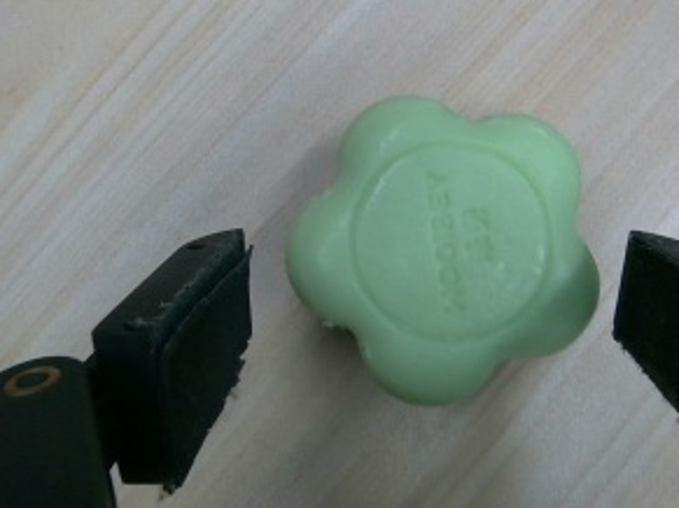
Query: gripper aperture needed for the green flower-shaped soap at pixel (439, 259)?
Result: 6 cm
